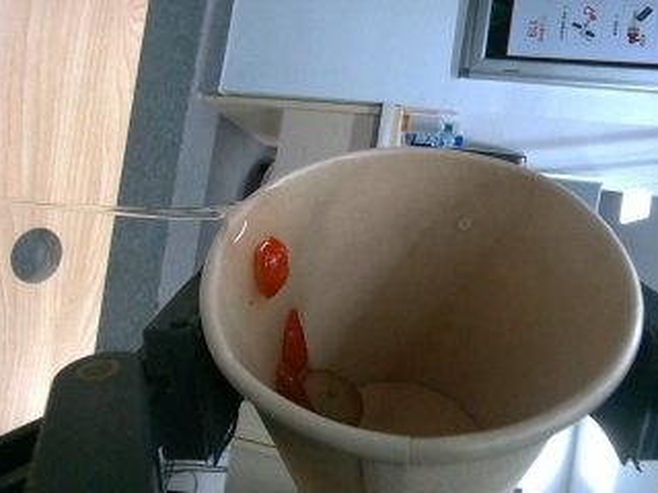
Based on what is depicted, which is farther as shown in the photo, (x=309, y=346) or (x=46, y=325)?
(x=46, y=325)

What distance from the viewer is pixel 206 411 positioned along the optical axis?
7.5 centimetres

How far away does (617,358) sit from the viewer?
61 mm

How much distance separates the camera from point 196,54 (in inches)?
62.18

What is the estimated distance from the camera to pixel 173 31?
1458 millimetres

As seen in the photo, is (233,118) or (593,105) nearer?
(593,105)

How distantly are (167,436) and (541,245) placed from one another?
8.1 centimetres

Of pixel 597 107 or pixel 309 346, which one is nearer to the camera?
pixel 309 346

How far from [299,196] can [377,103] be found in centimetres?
143.9

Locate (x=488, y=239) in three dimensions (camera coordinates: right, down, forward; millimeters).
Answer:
(40, -2, 109)

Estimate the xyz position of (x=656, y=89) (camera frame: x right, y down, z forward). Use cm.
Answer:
(93.4, -44.9, 119.1)

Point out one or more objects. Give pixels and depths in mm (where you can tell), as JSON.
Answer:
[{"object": "cup", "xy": [424, 309], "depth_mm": 139}, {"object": "pale slice", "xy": [332, 395]}]

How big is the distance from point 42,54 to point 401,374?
1.344ft

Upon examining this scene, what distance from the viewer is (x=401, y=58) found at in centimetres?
142.4

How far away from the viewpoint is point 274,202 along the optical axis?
0.09 m

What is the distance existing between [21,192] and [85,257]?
96mm

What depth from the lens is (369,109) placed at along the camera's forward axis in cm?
147.7

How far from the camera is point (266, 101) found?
158.5 cm
